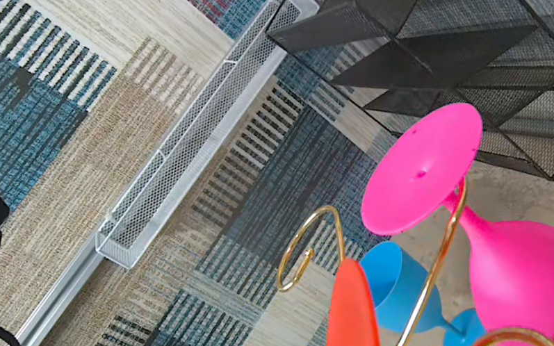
- What's the depth to pixel (208, 68), in m? Return JSON.
- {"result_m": 0.789}
- 1 meter: is pixel (163, 207) farther than that from the camera? Return JSON.
- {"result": false}
- Can you see whether pixel (249, 337) or pixel (42, 172) is farther from the camera? Return JSON.
- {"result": "pixel (249, 337)"}
- What's the length of the vector from pixel (249, 337) to pixel (42, 172), in m? Return JSON.
- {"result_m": 0.405}
- the depth at pixel (290, 146), in m? Return JSON.
- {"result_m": 0.838}
- What's the as-the-crow-flies distance from pixel (163, 207) to pixel (290, 146), in m? Return JSON.
- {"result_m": 0.242}
